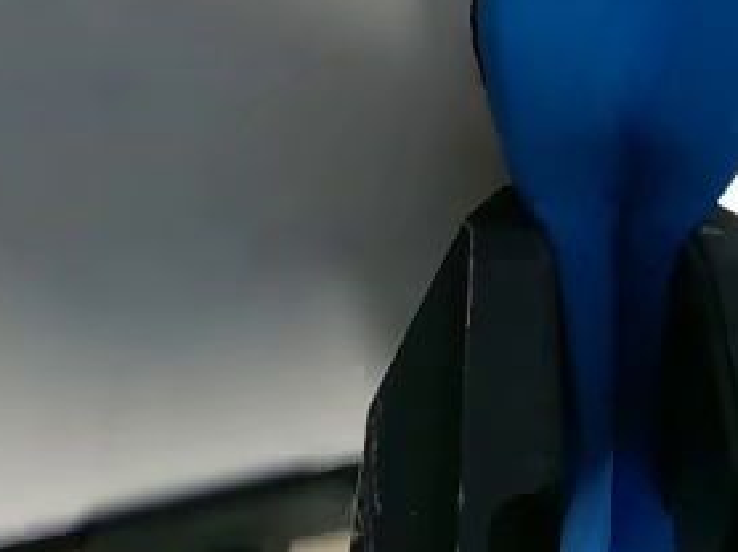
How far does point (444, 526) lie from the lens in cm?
7.9

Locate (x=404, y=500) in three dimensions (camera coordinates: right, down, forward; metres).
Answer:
(0.003, 0.017, 0.082)

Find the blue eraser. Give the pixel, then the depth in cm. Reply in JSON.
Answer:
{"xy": [641, 86], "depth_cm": 10.8}

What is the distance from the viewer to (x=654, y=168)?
0.354 ft

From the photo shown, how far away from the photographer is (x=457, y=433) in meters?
0.086

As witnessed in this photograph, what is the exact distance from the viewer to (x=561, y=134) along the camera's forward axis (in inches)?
4.24

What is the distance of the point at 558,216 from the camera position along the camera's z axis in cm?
10.8

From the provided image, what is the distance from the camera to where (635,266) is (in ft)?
0.359

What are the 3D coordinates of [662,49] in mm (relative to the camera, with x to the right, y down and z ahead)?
(31, -24, 107)

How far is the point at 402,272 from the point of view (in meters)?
0.143

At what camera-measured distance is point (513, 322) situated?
0.095 m
